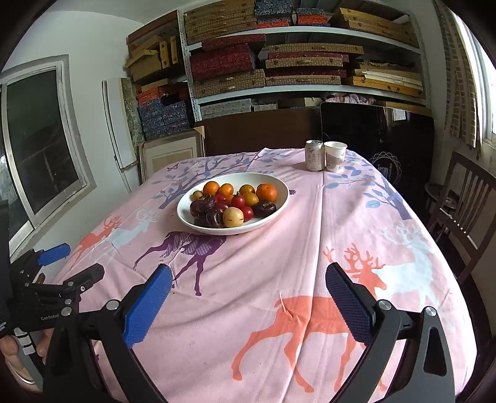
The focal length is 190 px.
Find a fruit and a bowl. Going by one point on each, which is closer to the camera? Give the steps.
Fruit: pixel (233, 217), depth ≈ 34.8 cm
Bowl: pixel (279, 183), depth ≈ 46.1 cm
Comparison: 34.8 < 46.1
Closer: fruit
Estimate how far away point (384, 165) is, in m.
1.09
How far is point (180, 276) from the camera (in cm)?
29.4
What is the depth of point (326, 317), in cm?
19.7
